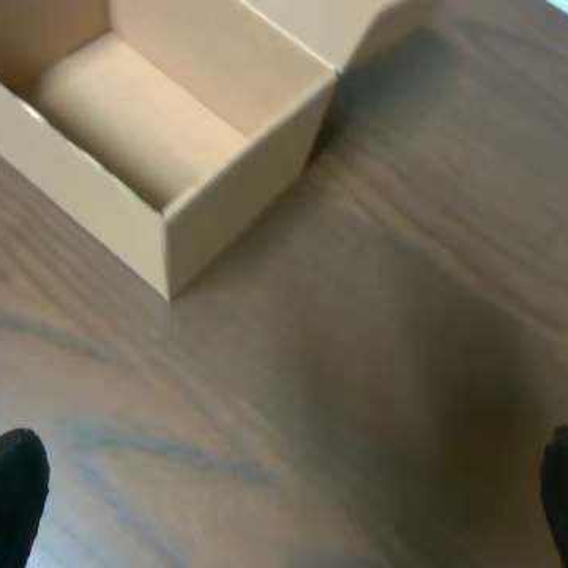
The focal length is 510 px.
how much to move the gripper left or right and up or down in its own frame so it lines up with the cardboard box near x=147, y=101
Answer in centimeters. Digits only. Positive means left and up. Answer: [10.5, 3.6]
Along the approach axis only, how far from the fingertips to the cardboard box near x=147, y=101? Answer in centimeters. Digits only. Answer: 32.0
